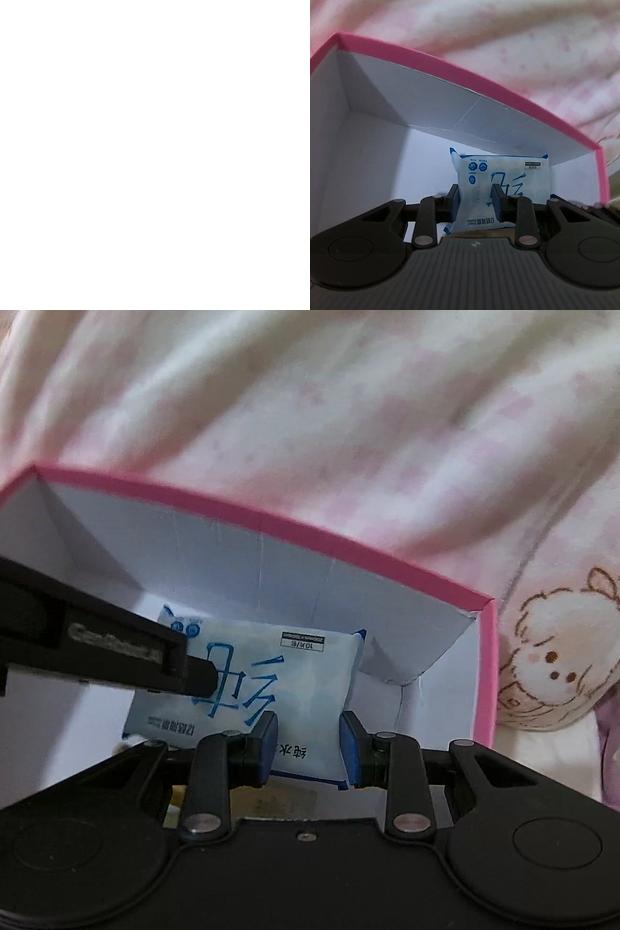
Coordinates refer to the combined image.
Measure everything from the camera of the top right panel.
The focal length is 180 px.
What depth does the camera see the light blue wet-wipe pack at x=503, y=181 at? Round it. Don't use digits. sixteen centimetres
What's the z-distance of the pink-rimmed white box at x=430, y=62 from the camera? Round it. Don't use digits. ten centimetres
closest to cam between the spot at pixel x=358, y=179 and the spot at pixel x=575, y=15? the spot at pixel x=575, y=15
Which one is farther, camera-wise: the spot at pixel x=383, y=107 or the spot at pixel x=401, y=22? the spot at pixel x=383, y=107
